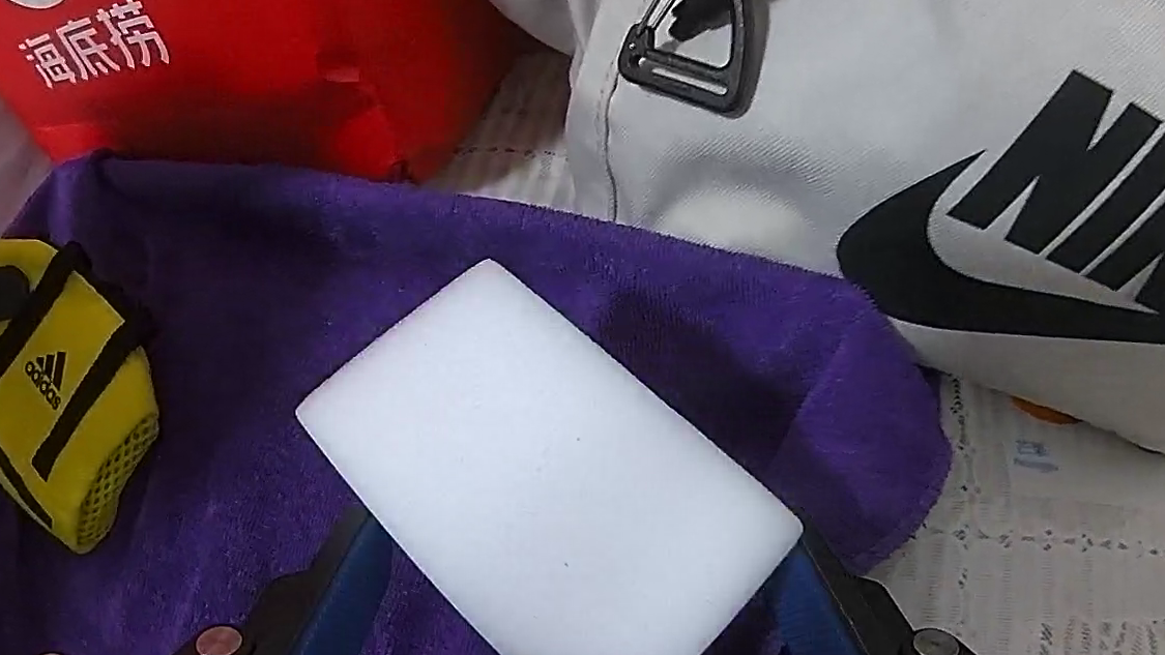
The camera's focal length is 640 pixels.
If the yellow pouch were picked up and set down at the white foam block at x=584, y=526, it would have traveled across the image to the right.
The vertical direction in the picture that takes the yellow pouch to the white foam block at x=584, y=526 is down.
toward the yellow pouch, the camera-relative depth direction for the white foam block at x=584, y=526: farther
